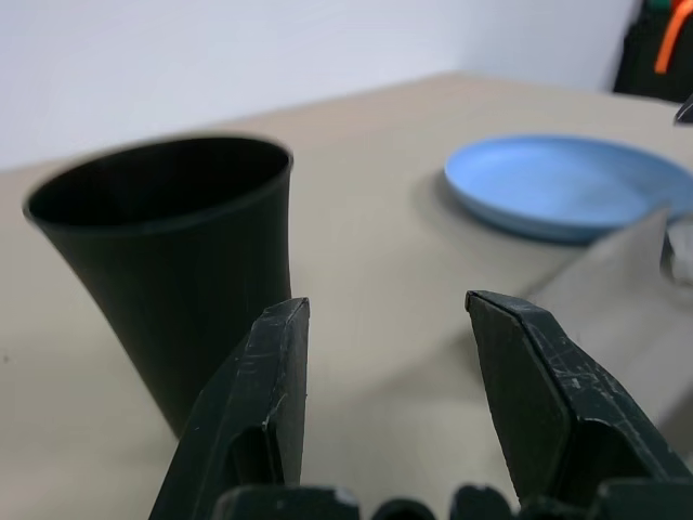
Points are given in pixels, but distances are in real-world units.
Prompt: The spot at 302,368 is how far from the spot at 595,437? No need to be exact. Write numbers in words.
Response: six centimetres

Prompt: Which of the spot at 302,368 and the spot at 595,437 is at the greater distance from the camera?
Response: the spot at 302,368

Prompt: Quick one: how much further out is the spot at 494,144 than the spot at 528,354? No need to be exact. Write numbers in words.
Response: thirty-four centimetres

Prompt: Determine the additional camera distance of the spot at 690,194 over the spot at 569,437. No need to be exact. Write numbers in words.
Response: twenty-five centimetres

